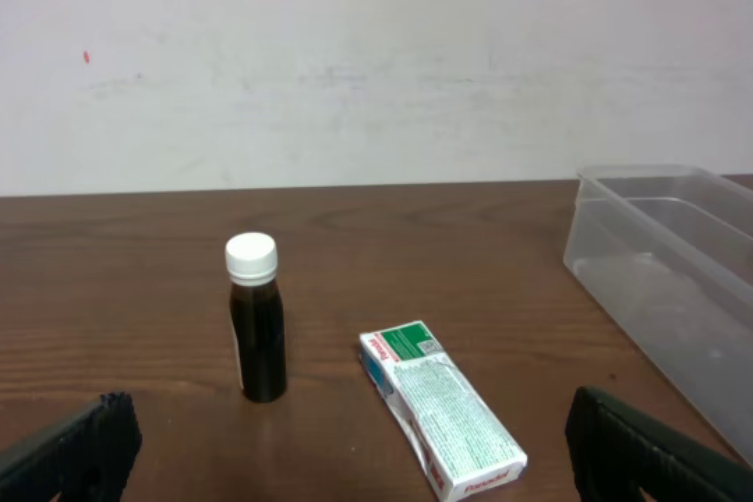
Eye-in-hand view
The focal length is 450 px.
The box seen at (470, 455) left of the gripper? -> No
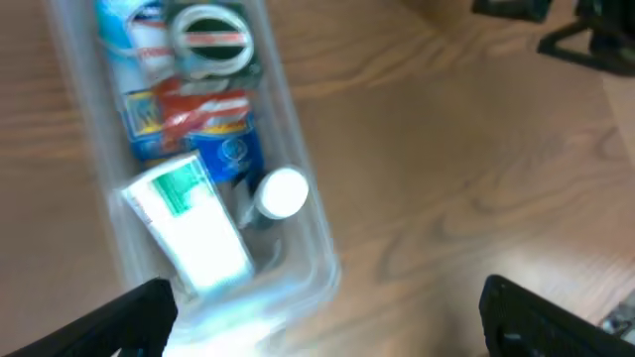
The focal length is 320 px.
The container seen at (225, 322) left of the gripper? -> Yes
